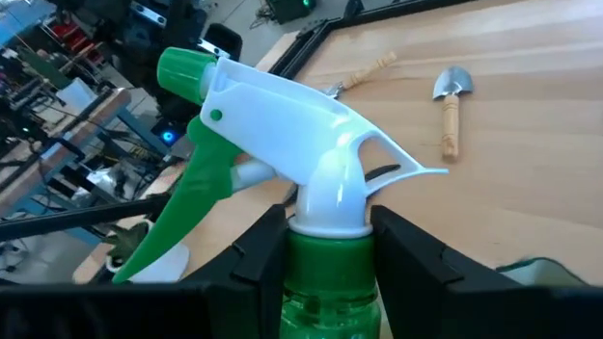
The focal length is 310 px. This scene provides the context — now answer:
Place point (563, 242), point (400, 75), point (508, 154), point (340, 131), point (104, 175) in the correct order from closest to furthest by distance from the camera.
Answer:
point (340, 131), point (563, 242), point (508, 154), point (400, 75), point (104, 175)

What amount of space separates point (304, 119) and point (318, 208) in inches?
1.04

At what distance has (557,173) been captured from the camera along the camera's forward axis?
0.271m

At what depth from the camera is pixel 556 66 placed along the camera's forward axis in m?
0.344

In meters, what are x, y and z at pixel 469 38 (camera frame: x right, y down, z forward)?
(0.245, -0.192, 0.452)

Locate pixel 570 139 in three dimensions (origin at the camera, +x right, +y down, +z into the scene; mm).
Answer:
(248, -28, 285)

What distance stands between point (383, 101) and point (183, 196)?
1.295 ft

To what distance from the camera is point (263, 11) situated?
4.030 meters

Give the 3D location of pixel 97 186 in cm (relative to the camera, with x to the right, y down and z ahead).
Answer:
(-167.2, 13.8, 255.7)

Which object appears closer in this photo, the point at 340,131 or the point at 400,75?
the point at 340,131

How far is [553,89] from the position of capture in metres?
0.327

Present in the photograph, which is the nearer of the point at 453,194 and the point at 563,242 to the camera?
the point at 563,242

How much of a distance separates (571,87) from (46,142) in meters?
1.876

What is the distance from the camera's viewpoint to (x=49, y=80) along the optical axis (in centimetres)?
149.4

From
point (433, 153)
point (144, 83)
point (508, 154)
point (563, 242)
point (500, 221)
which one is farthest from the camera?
point (144, 83)

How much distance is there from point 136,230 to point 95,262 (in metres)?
0.249

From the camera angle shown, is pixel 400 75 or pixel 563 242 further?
pixel 400 75

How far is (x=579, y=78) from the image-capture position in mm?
320

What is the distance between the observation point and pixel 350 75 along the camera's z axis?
522mm

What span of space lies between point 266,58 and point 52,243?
314.2cm

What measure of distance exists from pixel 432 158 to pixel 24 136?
6.837 ft

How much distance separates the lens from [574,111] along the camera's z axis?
0.983 ft

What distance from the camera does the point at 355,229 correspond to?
0.291ft
